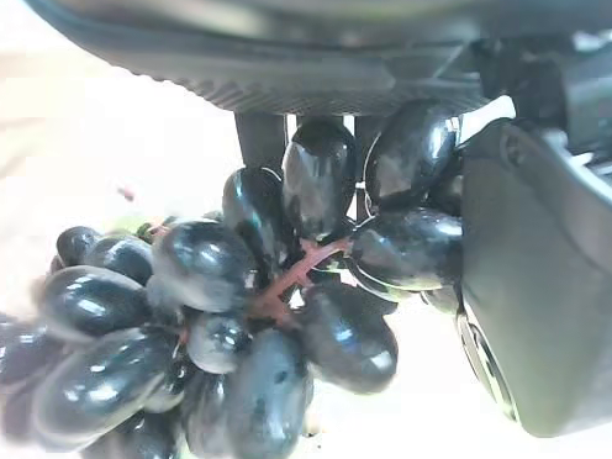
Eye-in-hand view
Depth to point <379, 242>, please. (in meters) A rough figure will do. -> about 0.08 m
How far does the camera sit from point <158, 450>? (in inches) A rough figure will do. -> about 4 in
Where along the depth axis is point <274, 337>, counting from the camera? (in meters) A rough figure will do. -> about 0.09 m
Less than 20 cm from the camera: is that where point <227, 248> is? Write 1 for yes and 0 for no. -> 1
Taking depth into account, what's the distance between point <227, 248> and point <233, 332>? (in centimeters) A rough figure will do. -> about 2 cm
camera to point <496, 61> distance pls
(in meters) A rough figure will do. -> about 0.05 m
